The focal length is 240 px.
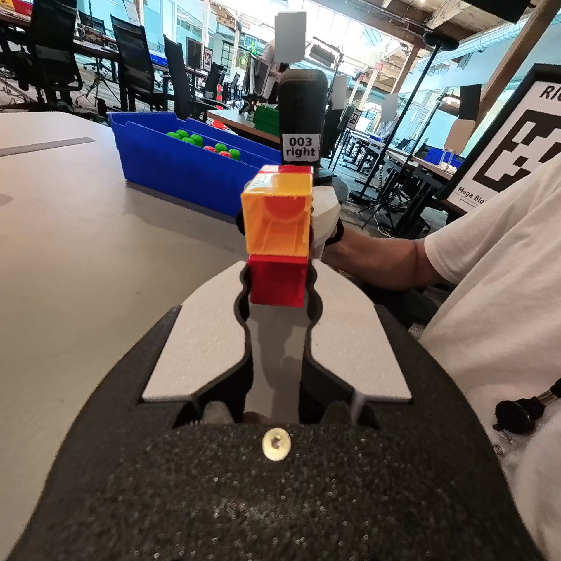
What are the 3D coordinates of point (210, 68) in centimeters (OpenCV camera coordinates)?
(-106.7, -322.8, 358.9)

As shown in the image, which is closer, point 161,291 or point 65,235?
point 161,291

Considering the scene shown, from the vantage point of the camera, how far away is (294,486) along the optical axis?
1.70 inches

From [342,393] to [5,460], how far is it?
0.202 metres

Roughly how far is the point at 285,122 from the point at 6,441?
318 mm

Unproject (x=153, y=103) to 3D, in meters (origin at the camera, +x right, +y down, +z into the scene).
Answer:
(-1.596, -2.220, 2.953)

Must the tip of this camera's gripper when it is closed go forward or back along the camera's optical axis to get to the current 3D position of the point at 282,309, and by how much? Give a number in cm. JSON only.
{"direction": "forward", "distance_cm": 15.4}

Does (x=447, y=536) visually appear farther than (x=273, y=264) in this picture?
No

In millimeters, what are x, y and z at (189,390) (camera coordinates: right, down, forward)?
(-24, 29, 63)

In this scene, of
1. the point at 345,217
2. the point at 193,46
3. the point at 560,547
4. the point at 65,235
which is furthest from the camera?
the point at 193,46

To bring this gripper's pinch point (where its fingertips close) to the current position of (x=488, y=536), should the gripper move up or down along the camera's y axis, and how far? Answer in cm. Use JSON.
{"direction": "down", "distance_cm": 5.1}

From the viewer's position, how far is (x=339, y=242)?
0.374 meters

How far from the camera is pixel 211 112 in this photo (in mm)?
1517

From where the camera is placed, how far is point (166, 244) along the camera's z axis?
0.330 meters

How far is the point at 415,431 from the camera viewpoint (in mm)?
55

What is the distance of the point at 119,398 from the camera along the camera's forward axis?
61 mm

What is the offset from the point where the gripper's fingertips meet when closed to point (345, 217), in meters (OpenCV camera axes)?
(0.819, -0.787, 2.818)

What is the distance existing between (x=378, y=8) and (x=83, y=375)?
7.577m

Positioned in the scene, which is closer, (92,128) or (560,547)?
(560,547)

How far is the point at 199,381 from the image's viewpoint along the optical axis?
0.065 metres

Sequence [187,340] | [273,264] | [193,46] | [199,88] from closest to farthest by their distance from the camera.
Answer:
1. [187,340]
2. [273,264]
3. [193,46]
4. [199,88]

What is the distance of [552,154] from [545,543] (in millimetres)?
631

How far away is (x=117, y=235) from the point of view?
0.312m

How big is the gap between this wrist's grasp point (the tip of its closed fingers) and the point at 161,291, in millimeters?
180

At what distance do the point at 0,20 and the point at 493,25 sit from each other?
654.9cm

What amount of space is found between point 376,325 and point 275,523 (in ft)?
0.203

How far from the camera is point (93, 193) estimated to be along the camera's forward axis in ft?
1.220
